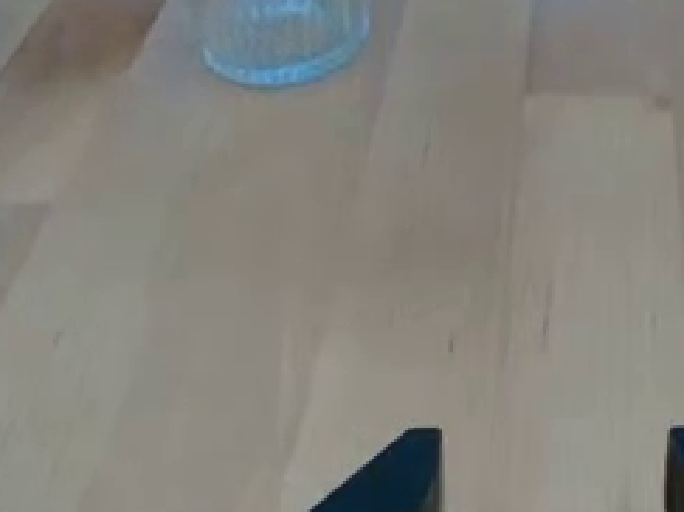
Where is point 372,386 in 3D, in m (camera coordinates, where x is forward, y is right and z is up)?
(0.224, 0.008, -0.032)

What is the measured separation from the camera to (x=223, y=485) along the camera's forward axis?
8.32 inches

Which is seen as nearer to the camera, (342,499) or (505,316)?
(342,499)

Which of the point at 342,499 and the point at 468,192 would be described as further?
the point at 468,192

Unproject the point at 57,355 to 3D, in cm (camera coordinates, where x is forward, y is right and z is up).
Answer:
(24.6, -7.2, -2.6)

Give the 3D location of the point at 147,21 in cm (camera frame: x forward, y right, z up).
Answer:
(35.1, -6.9, 8.6)

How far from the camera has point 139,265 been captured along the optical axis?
0.866 feet

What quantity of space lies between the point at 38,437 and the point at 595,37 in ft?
0.702

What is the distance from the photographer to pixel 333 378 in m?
0.227

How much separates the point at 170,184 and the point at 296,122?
0.044m

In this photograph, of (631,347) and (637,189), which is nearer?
(631,347)

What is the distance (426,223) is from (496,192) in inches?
0.92

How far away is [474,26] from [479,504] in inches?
7.30

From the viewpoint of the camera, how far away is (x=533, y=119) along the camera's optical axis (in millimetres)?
283

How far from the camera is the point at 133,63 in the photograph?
33.4 cm

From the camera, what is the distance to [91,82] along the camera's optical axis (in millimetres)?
329

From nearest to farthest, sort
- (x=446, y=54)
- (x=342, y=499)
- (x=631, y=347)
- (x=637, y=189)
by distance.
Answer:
1. (x=342, y=499)
2. (x=631, y=347)
3. (x=637, y=189)
4. (x=446, y=54)

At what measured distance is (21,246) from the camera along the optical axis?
277mm

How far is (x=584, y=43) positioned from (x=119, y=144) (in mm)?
156

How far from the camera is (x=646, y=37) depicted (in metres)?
0.304

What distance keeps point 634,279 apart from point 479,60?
0.108 metres

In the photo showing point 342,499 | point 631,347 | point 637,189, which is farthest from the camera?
point 637,189

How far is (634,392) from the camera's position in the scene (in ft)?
0.690
